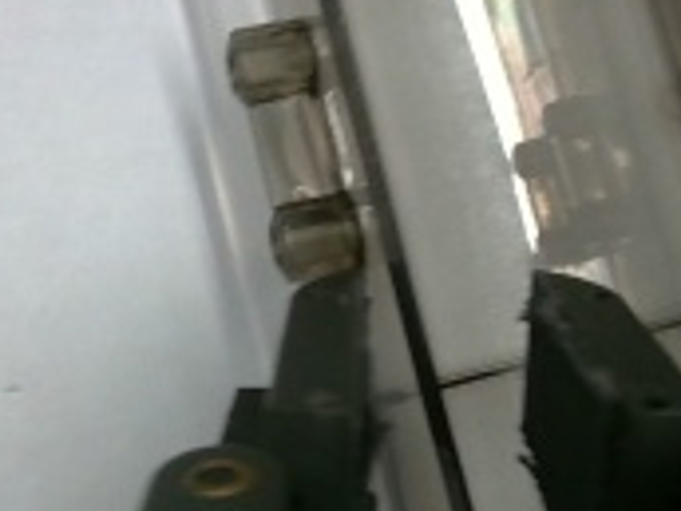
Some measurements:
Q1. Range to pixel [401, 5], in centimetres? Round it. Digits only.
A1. 14

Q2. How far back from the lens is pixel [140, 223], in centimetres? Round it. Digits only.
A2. 13

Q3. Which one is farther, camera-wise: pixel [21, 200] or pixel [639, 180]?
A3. pixel [639, 180]

